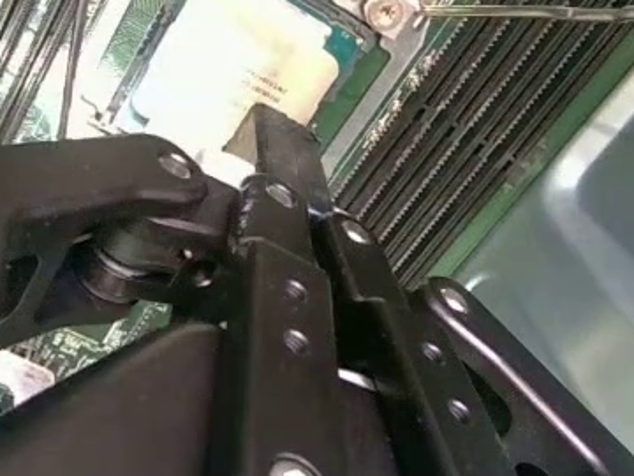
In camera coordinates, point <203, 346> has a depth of 8 cm.
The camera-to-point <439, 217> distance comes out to 21 cm.
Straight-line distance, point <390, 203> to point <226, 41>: 7 cm.
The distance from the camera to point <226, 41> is 17 cm.
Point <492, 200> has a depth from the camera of 21 cm.
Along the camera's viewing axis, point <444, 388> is 9 cm out.
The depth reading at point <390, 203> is 21 cm.
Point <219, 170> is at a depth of 14 cm.
